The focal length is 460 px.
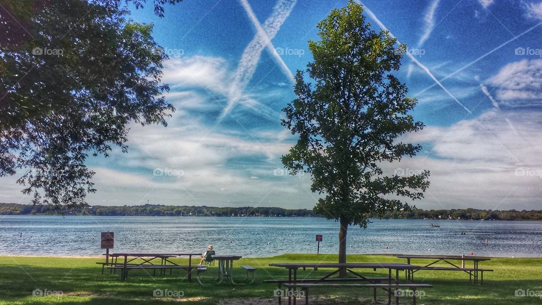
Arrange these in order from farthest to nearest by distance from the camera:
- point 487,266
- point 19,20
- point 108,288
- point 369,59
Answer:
point 487,266 > point 369,59 > point 108,288 > point 19,20

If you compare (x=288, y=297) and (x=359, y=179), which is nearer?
(x=288, y=297)

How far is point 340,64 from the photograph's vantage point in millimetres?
17984

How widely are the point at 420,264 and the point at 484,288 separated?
55.6 feet

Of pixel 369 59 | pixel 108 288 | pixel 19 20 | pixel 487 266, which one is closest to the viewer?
pixel 19 20

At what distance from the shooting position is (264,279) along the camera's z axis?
17180 mm

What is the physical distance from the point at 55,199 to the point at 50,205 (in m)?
0.74

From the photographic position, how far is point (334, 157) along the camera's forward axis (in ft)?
57.1

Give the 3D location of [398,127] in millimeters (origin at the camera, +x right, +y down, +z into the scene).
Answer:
(4954, -962, 17688)

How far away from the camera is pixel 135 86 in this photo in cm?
1662

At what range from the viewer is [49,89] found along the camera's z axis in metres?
11.7

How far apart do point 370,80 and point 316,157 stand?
148 inches

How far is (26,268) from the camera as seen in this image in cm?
2083

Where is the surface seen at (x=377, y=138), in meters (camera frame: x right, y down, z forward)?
(4.23, -0.55, 18.01)

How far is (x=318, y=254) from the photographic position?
34.7m

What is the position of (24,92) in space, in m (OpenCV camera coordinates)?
(-6.03, -1.48, 11.26)

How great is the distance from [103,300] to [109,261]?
1829 cm

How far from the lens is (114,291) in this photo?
13.1m

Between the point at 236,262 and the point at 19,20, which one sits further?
the point at 236,262

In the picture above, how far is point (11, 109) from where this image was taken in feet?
36.9

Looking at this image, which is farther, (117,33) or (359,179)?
(359,179)

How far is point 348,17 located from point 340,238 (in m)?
8.80

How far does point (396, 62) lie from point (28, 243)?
7729 centimetres
